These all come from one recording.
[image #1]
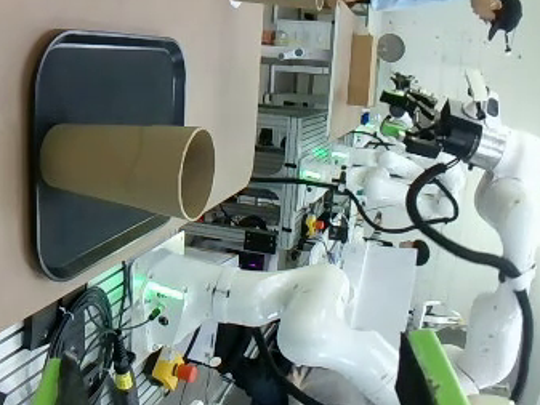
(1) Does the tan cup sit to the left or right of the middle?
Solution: left
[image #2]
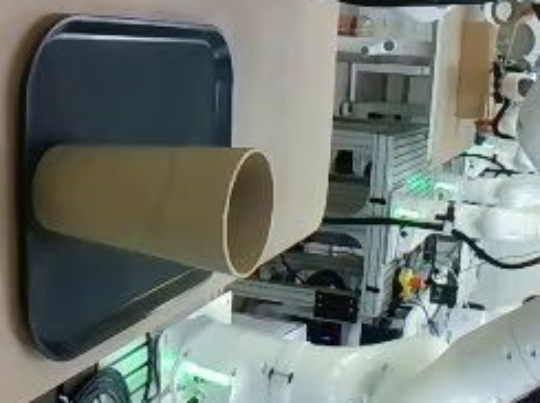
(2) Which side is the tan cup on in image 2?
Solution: left
